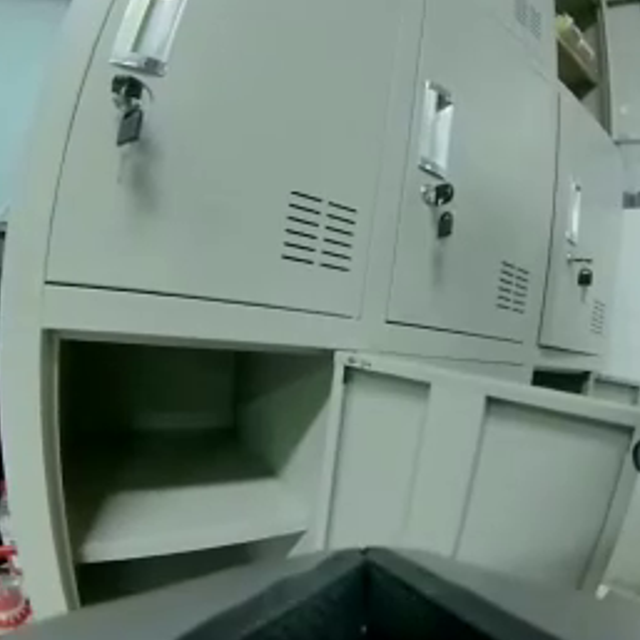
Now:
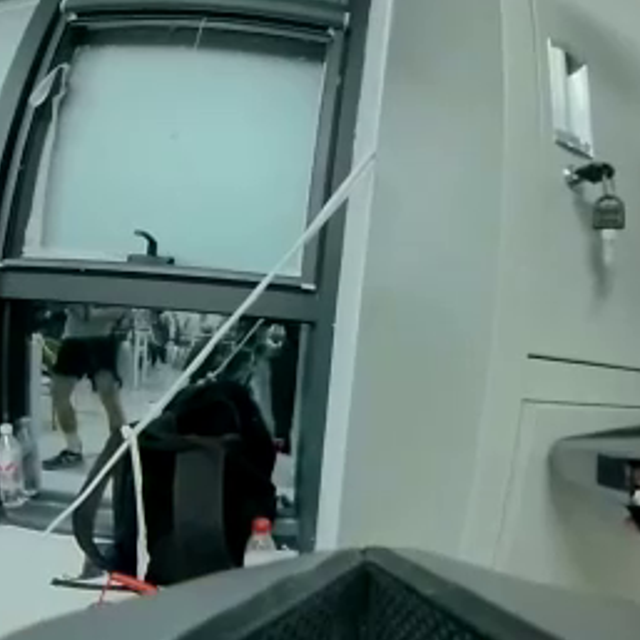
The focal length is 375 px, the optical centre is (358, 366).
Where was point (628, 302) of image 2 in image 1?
[198, 228]
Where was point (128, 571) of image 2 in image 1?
out of view
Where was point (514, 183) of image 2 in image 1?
[46, 113]
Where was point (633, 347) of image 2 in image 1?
[206, 277]
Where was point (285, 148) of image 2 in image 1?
hidden
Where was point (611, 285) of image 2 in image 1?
[169, 209]
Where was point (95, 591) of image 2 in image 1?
out of view
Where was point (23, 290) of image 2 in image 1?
out of view
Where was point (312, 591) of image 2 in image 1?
on the gripper
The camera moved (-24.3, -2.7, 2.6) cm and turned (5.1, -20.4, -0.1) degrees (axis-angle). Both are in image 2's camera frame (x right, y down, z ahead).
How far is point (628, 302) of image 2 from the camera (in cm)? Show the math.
Match in image 1: (198, 228)
Lens distortion: too large to triangulate
Depth ≈ 26.9 cm
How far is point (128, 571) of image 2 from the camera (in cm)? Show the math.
Match in image 1: out of view, so can't triangulate
Depth ≈ 57.6 cm
